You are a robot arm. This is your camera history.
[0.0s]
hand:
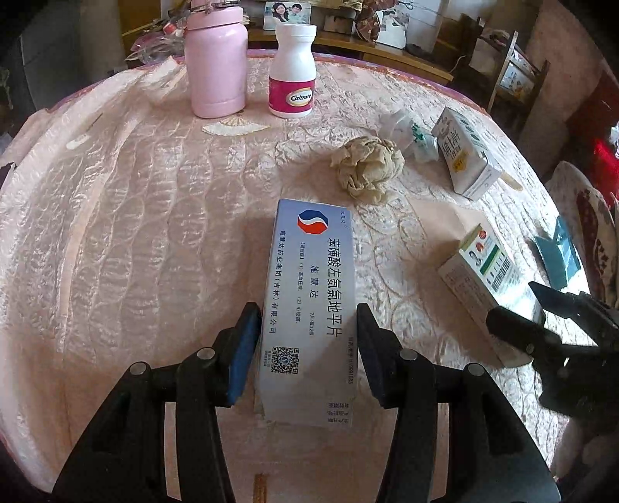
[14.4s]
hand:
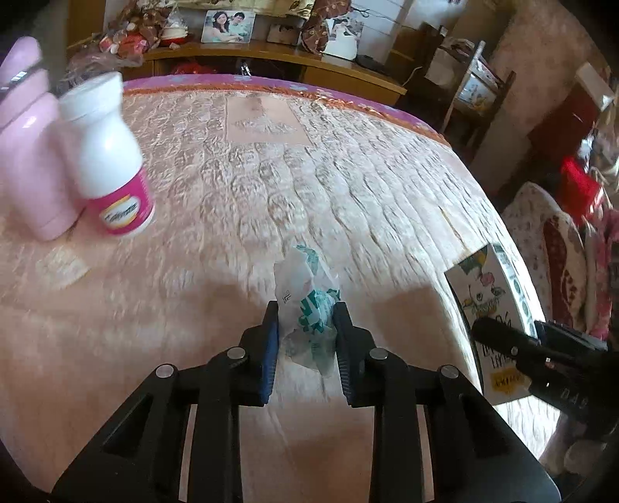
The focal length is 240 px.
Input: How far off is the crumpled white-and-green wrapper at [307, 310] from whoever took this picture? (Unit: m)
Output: Looks like 0.103 metres.
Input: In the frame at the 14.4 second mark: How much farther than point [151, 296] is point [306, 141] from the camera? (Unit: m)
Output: Point [306, 141] sits 0.137 metres further back.
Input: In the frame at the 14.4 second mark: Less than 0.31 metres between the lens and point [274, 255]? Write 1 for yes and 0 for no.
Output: 1
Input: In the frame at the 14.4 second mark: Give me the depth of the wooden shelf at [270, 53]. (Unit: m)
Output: Its depth is about 0.803 metres.
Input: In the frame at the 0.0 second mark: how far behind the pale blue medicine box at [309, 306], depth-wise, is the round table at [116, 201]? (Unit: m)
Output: The round table at [116, 201] is farther by 0.045 metres.
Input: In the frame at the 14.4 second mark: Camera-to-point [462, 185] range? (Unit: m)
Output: Its depth is about 0.334 metres.
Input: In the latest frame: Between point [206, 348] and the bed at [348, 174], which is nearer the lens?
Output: Looks like point [206, 348].
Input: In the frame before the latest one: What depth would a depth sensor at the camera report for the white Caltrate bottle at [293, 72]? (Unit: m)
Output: Close to 0.185 metres.
